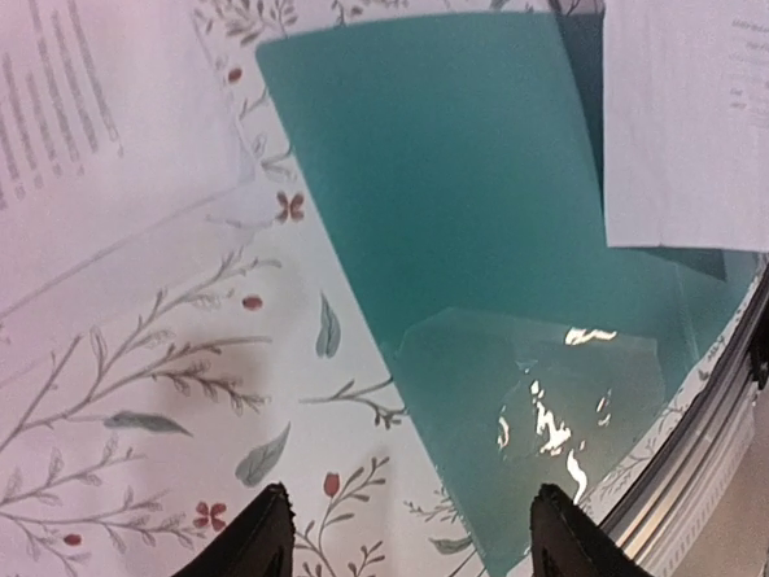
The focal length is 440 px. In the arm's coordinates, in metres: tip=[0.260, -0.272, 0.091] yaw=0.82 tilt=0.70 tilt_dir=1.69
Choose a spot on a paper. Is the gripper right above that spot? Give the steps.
Paper: at (719, 79)
Going straight down, the gripper lands at: (306, 424)
Error right in the picture ≈ 0.222 m
Error up in the picture ≈ 0.191 m
Picture right, in the arm's axes = (cos(yaw), sin(yaw)) = (cos(0.82), sin(0.82)) = (0.682, 0.731)
Picture up, in the arm's axes = (-sin(yaw), cos(yaw)) = (-0.731, 0.682)
Move = error right · picture right + error up · picture up = 0.222 · (0.682, 0.731) + 0.191 · (-0.731, 0.682) = (0.012, 0.293) m
New position = tip + move = (0.260, -0.272) + (0.012, 0.293) = (0.272, 0.021) m
Length of the move = √(0.012² + 0.293²) = 0.293 m
Lined up (within 0.02 m)? 0.293 ≥ 0.02, so no
